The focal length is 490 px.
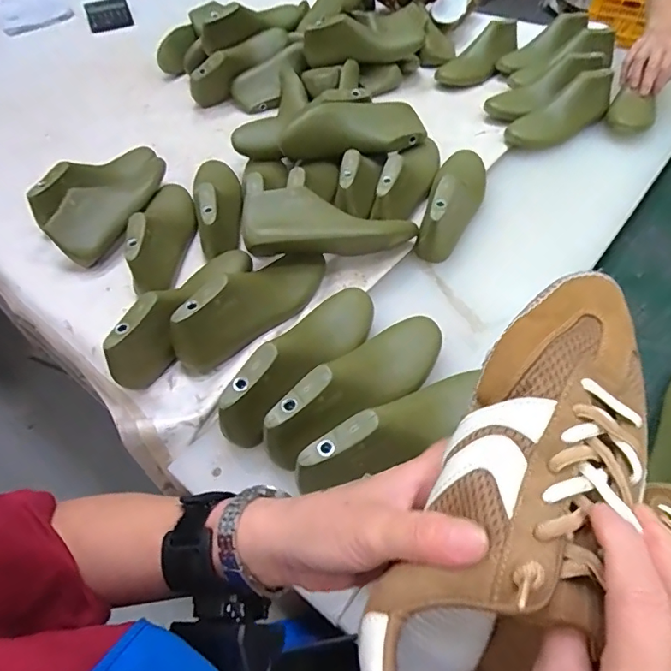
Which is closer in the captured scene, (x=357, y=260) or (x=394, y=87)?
(x=357, y=260)

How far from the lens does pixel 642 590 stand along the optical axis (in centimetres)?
16.4

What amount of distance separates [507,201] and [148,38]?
47.95 inches

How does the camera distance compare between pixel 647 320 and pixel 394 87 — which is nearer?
pixel 647 320

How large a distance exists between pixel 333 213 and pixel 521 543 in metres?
0.528

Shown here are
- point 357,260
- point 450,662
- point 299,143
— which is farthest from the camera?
point 299,143

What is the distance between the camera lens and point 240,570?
255 millimetres

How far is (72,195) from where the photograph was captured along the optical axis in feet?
2.358

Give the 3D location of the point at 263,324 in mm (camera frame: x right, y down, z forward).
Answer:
(-94, -14, 635)

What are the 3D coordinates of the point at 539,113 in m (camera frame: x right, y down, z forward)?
(0.372, -0.405, 0.889)

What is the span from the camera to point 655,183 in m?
0.864

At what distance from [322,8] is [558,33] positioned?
52.9 centimetres

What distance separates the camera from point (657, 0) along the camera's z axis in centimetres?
94.1

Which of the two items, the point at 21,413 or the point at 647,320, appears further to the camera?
the point at 21,413

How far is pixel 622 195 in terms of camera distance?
83.4 cm

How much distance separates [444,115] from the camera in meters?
1.076

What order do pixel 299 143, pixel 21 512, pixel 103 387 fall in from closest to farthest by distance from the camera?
1. pixel 21 512
2. pixel 103 387
3. pixel 299 143

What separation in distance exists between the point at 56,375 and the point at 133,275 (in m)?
1.079

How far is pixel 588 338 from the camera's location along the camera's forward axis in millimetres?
234

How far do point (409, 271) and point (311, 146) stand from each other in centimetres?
29.4

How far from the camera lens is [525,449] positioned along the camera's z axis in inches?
8.35

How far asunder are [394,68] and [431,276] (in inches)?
23.38

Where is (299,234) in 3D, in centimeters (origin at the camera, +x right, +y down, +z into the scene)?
(-4.7, -13.2, 63.6)
